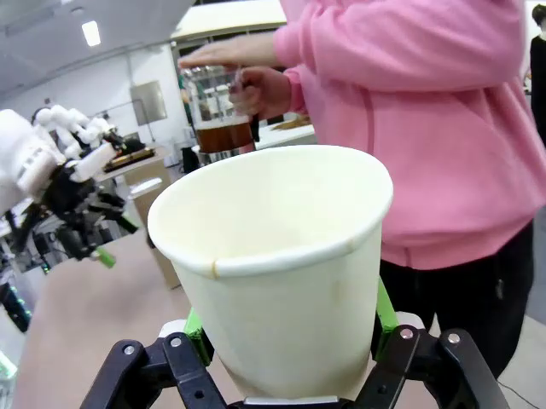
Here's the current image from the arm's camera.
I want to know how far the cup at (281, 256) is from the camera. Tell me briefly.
About 0.065 m.
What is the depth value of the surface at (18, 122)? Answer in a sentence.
The depth is 0.369 m.
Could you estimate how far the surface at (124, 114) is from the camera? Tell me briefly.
Around 5.481 m.
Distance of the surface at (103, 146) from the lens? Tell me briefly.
Depth: 0.408 m.
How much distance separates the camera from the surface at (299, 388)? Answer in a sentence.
It's 0.091 m away.
